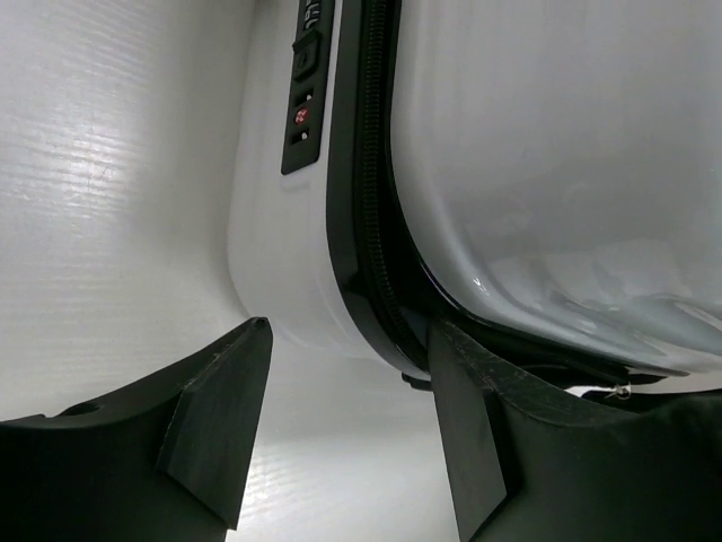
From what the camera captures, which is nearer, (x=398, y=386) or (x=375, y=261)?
(x=375, y=261)

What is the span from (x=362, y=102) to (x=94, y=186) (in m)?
0.126

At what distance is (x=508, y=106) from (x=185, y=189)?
15.7 cm

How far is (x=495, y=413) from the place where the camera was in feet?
0.242

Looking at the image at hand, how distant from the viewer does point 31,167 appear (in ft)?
0.564

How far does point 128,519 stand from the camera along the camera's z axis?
0.216 ft

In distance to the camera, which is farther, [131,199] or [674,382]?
[674,382]

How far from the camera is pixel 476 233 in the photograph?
0.460ft

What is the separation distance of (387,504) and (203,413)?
0.256m

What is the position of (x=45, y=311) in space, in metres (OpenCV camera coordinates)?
(-0.127, 0.013, 0.174)

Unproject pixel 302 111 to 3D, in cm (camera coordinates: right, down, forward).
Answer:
(-2.3, -6.4, 16.8)

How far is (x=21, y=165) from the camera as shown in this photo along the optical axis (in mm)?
170

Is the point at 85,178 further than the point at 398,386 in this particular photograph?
No

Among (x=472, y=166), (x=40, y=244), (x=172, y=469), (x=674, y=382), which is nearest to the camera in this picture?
(x=172, y=469)

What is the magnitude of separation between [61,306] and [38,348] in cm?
1.8

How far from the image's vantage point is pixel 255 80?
0.227 meters

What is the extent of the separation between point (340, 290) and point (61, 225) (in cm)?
12.1

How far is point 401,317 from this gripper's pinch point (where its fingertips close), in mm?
19

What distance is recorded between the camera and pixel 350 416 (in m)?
0.284

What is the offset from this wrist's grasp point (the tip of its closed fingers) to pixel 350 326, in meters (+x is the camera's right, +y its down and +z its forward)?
(0.001, 0.002, 0.013)

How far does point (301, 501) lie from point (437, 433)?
13.1cm

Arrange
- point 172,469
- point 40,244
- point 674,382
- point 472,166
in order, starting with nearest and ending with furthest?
point 172,469 → point 472,166 → point 40,244 → point 674,382

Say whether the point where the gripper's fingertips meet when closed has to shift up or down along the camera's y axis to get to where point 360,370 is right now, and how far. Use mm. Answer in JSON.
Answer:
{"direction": "down", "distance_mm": 45}

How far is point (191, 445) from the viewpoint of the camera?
83 millimetres

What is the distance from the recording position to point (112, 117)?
19.3 centimetres

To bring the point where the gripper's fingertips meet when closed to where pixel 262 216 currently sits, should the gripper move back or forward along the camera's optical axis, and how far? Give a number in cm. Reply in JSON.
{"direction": "forward", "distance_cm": 4.6}

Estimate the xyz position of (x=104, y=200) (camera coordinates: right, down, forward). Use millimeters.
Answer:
(-113, -33, 190)
